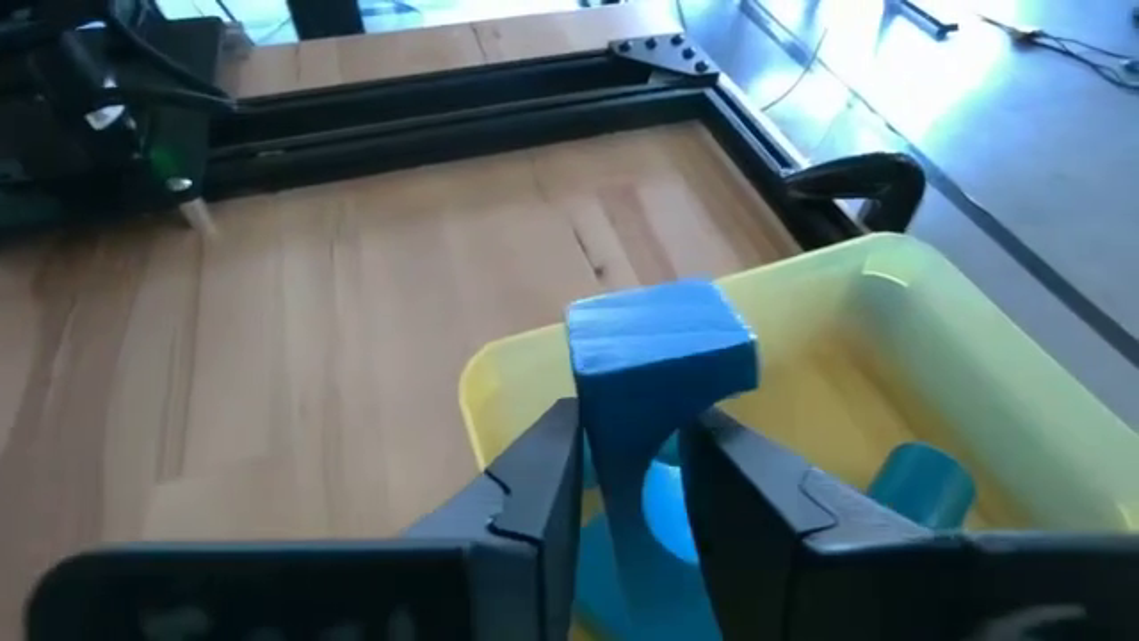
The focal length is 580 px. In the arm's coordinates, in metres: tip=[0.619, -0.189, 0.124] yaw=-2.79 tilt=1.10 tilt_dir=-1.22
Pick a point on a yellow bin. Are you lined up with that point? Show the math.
Yellow bin: pixel (899, 362)
Where the gripper would land, going straight down: (636, 419)
Error right in the image ≈ 0.127 m
Error up in the image ≈ 0.093 m
Image right, in the arm's axes = (cos(yaw), sin(yaw)) = (cos(-2.79), sin(-2.79)) = (-0.939, -0.344)
Image up, in the arm's axes = (-sin(yaw), cos(yaw)) = (0.344, -0.939)
Move = error right × image right + error up × image up = 0.127 × (-0.939, -0.344) + 0.093 × (0.344, -0.939) = (-0.087, -0.131) m
New position = tip + move = (0.619, -0.189) + (-0.087, -0.131) = (0.532, -0.320) m
Distance to move = √((-0.087)² + (-0.131)²) = 0.157 m
Lined up (within 0.02 m)? 0.157 ≥ 0.02, so no
